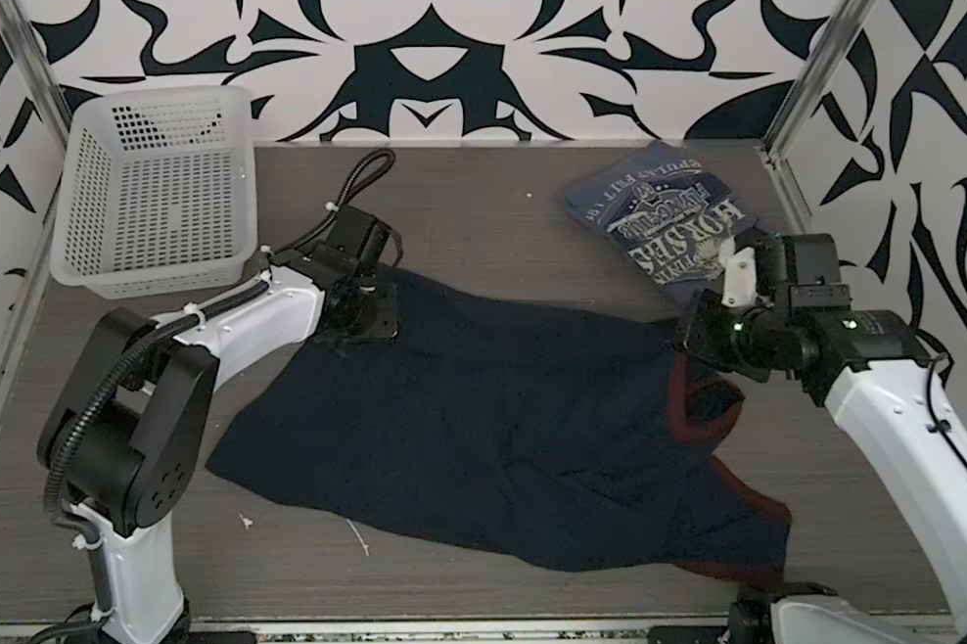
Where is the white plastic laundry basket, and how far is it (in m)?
(158, 185), 1.170 m
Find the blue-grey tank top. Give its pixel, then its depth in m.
(665, 207), 1.102 m
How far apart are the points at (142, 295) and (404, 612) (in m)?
0.523
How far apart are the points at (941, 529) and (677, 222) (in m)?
0.656
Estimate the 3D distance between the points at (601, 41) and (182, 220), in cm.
69.7
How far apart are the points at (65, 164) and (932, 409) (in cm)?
102.8
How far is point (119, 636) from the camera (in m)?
0.632
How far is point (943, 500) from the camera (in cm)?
46.1
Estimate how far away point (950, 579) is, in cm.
45.2
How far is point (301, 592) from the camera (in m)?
0.804
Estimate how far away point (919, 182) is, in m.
0.944
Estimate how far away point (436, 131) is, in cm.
124.8
